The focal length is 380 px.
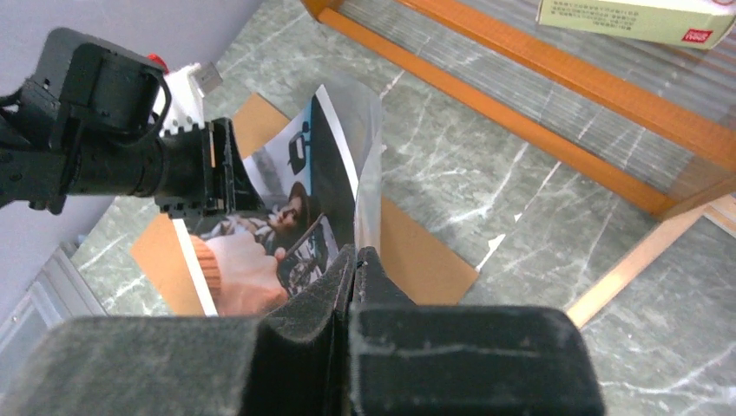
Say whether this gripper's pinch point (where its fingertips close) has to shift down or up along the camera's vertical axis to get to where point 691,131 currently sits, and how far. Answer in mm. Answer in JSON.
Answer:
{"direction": "up", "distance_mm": 66}

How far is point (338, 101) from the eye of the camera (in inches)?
19.86

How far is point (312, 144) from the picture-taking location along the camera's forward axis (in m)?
0.490

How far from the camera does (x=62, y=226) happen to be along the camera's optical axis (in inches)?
23.09

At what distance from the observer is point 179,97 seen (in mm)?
363

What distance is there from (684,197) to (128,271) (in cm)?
69.0

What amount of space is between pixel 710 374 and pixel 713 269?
9.3 cm

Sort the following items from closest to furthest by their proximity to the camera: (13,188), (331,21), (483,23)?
(13,188) → (483,23) → (331,21)

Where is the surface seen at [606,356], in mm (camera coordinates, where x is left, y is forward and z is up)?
(-221, 357, -144)

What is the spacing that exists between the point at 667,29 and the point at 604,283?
22.4 cm

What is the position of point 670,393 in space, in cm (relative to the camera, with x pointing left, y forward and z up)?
(-26.7, 33.6, -16.9)

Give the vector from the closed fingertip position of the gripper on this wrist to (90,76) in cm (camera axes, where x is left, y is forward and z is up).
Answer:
(18.8, 10.5, 10.7)

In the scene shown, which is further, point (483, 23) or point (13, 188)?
point (483, 23)

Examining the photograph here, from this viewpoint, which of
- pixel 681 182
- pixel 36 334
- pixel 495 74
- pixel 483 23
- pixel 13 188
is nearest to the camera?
pixel 13 188

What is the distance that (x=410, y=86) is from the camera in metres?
0.481

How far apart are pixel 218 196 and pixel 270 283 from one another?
147mm

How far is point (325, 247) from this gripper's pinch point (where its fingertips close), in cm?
31.5

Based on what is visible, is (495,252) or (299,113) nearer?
(495,252)

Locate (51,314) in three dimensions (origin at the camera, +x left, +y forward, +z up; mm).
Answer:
(504, 580, -168)

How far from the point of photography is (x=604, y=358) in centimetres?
35.7

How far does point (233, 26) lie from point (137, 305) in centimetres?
45.4

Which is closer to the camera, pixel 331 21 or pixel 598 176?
pixel 598 176

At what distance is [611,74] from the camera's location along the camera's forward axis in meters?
0.259

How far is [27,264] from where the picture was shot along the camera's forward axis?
22.91 inches

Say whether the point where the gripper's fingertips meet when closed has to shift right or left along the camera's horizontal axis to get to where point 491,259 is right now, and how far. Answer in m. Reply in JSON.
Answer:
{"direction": "right", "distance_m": 0.132}

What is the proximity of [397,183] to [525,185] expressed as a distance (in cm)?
14.6

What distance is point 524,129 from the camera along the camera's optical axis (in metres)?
0.419
